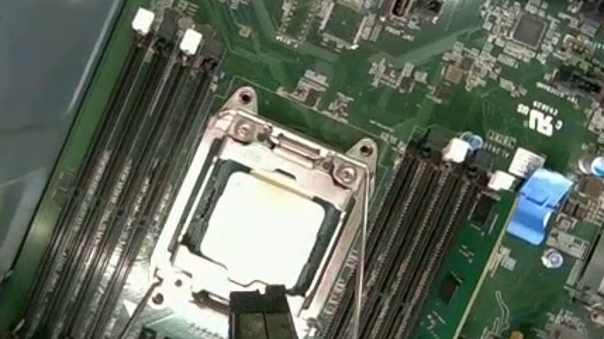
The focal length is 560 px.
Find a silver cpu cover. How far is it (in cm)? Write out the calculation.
Location: (269, 201)
Edges: (186, 177), (351, 248)
Apparent span = √((351 - 186)² + (248 - 177)²) = 180 px
Physical span ≈ 7.6 cm
Distance from the camera = focal length · physical span / apparent span = 560 · 7.6 / 180 = 23.6 cm
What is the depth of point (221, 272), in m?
0.23
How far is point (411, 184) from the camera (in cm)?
23.6
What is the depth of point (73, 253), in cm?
23.5
